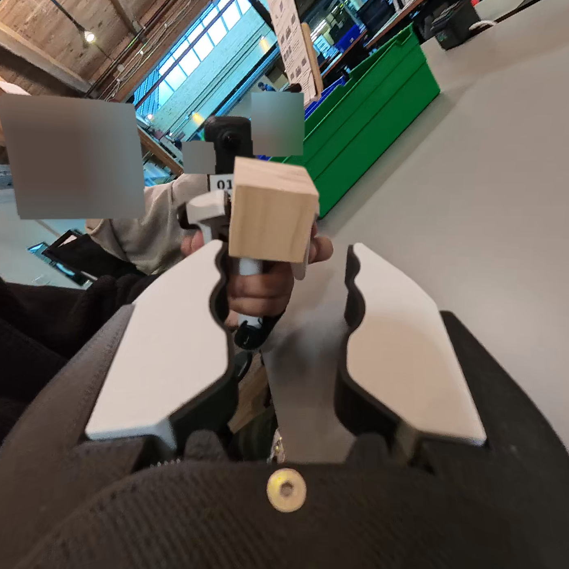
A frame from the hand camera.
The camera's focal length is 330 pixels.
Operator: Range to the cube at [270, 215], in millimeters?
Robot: 151
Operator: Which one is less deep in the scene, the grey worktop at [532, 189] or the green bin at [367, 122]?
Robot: grey worktop
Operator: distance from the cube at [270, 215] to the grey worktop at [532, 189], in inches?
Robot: 7.4
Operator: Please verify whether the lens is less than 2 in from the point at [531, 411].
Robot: No.
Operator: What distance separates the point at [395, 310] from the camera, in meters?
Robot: 0.093
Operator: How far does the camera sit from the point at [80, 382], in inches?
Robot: 2.9
